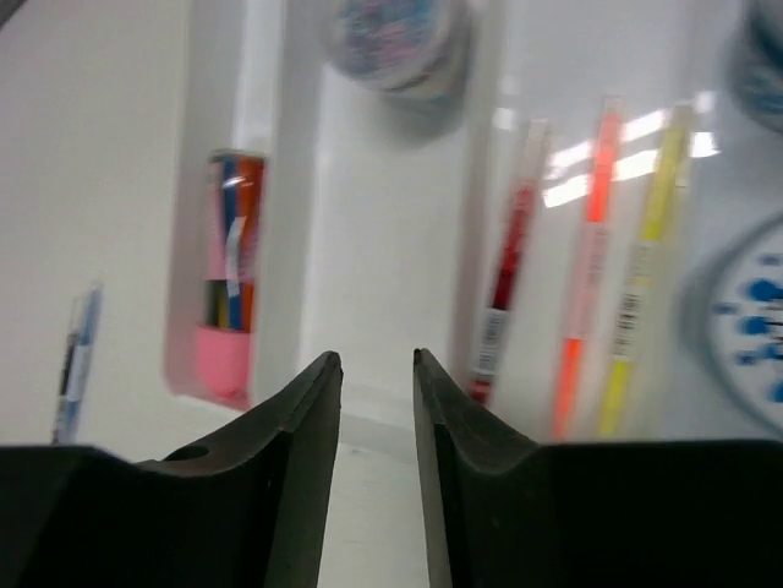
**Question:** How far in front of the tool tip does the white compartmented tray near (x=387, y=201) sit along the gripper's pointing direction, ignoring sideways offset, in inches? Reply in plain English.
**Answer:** The approach-axis offset between the TCP and the white compartmented tray near (x=387, y=201) is 4.5 inches.

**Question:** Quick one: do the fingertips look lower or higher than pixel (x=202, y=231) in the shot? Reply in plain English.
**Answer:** The fingertips are lower in the shot.

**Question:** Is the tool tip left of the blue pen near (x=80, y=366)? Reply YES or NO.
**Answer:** NO

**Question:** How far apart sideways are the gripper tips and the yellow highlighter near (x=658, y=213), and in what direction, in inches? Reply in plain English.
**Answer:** The lateral shift required before the jaws line up with the yellow highlighter near (x=658, y=213) is 4.2 inches right.

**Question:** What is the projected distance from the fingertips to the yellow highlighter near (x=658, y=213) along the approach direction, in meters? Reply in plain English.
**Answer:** The gripper's remaining advance to be level with the yellow highlighter near (x=658, y=213) is 0.062 meters.

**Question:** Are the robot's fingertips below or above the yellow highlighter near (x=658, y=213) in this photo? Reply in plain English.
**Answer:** The robot's fingertips appear below the yellow highlighter near (x=658, y=213) in the photo.

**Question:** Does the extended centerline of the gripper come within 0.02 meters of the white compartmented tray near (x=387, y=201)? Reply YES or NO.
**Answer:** NO

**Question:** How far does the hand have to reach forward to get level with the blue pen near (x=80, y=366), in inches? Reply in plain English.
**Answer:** To be level with the blue pen near (x=80, y=366), the gripper must still advance 5.1 inches.

